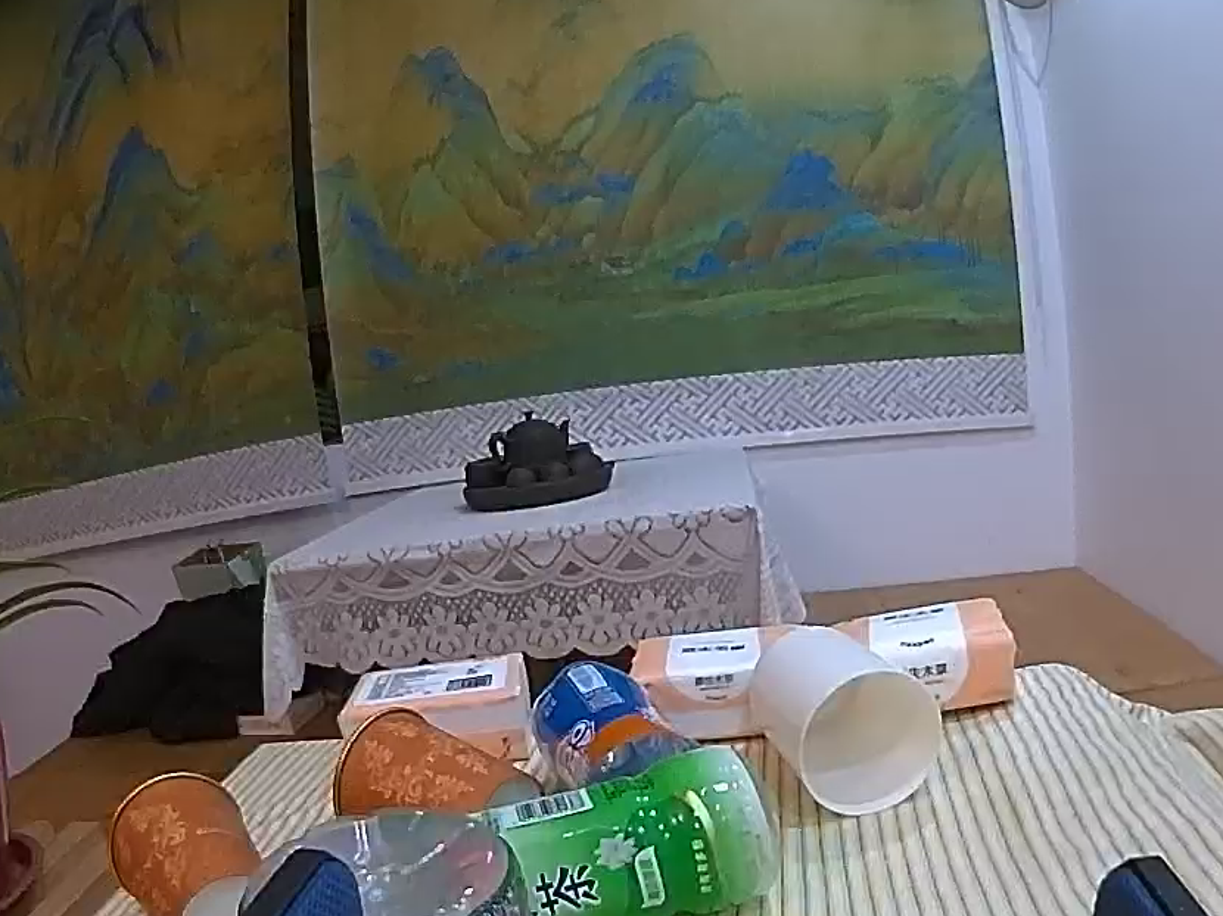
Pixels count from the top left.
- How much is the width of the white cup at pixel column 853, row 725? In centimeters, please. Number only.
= 6.8
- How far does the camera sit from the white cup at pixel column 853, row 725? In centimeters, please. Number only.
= 42.8
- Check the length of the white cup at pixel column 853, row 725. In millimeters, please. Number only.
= 106
